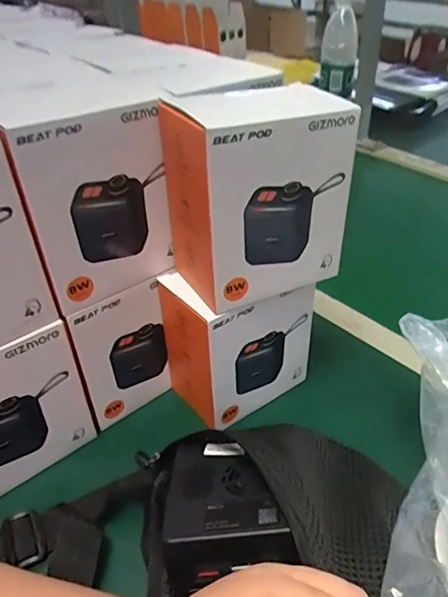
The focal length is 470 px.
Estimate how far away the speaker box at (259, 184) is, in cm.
29.8
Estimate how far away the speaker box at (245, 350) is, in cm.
36.4
